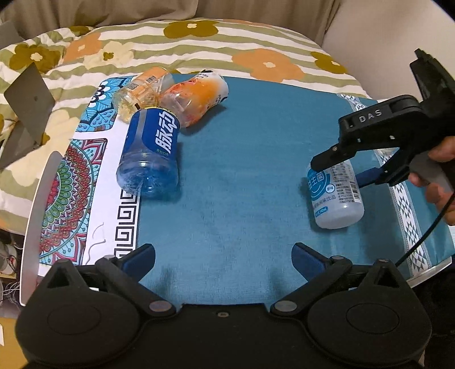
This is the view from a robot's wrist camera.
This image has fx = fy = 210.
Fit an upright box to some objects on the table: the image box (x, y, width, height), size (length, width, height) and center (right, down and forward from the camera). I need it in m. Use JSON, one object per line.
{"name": "blue plastic bottle", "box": [116, 107, 64, 91], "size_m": [0.082, 0.058, 0.061], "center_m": [-0.080, -0.032, 0.219]}

